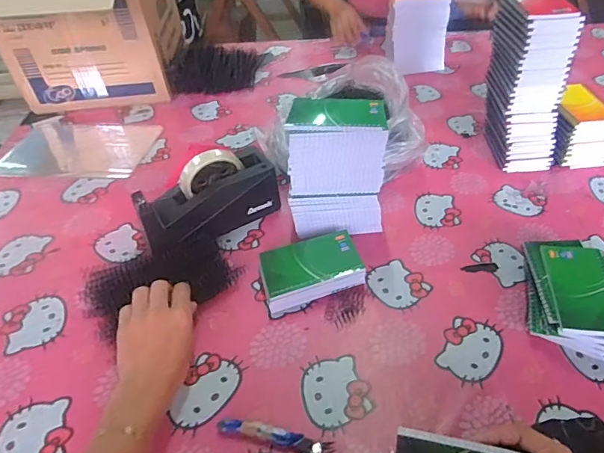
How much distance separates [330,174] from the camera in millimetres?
648

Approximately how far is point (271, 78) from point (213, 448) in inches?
32.75

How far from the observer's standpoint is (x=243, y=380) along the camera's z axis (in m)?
0.582

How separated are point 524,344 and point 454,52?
89.4cm

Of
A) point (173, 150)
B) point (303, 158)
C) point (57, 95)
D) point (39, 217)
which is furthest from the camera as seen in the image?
point (57, 95)

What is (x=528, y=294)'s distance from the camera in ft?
1.910

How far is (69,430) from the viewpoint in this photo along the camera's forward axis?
572mm

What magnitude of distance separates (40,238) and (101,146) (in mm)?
407

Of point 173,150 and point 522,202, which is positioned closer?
point 522,202

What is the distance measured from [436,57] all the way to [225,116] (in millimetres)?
536

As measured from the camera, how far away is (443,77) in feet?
3.511

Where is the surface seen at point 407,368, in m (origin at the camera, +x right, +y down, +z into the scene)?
(0.130, 0.168, 0.558)

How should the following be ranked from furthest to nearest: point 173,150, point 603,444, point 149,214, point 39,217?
point 173,150, point 39,217, point 149,214, point 603,444

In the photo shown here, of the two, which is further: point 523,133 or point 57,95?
point 57,95

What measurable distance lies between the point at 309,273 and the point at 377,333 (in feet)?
0.390

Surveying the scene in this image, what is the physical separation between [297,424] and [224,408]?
0.279 ft

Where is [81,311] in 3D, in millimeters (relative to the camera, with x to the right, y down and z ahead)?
(-283, 106, 681)

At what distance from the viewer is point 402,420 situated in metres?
0.518

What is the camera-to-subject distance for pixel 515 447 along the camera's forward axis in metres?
0.412

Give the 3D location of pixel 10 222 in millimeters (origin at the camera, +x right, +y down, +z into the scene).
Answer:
(-458, -14, 829)

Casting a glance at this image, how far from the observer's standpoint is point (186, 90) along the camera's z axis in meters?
1.089

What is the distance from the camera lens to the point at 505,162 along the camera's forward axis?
2.589ft

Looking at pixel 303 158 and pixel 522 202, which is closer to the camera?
pixel 303 158
